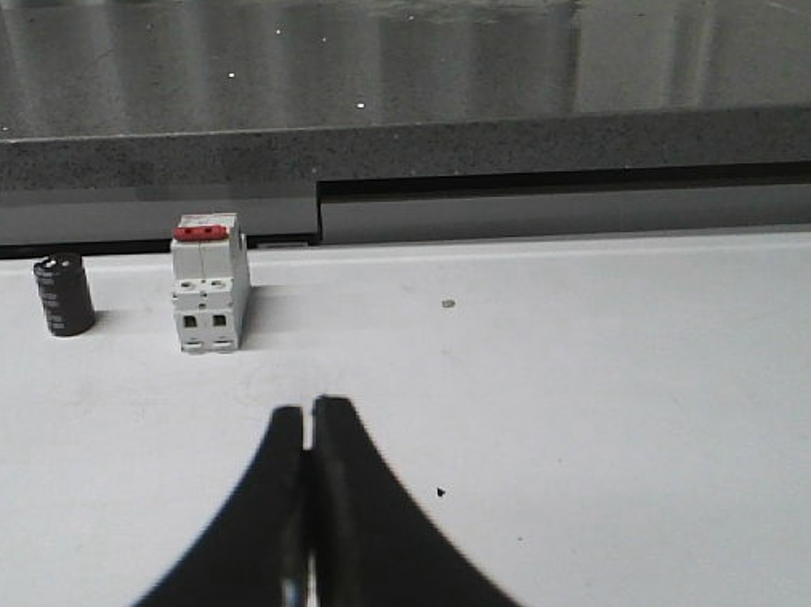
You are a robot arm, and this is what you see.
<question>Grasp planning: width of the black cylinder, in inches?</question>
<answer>around 1.1 inches</answer>
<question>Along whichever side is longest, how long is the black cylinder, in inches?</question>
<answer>around 2.0 inches</answer>
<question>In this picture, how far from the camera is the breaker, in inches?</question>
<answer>around 18.1 inches</answer>
